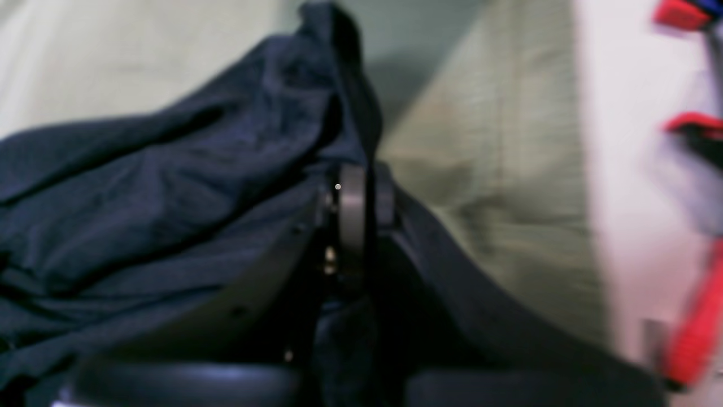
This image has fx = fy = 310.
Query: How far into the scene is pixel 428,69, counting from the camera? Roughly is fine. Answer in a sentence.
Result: Pixel 428,69 is at a depth of 18 cm.
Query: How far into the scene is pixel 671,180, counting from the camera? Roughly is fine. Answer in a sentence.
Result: Pixel 671,180 is at a depth of 17 cm.
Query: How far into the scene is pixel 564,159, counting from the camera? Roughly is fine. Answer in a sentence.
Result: Pixel 564,159 is at a depth of 18 cm.
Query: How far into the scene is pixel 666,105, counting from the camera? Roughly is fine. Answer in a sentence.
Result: Pixel 666,105 is at a depth of 18 cm.
